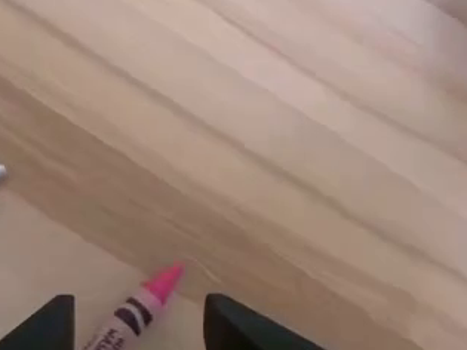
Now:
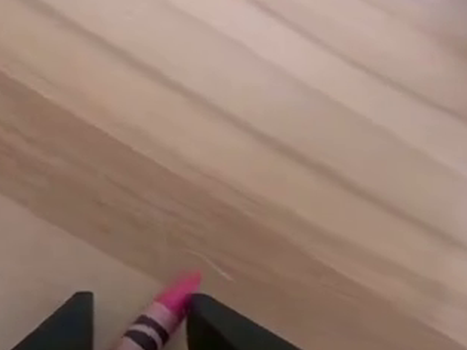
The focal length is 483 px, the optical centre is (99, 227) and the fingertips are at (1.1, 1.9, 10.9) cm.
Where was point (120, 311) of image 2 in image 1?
[114, 300]
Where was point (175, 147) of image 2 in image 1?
[177, 165]
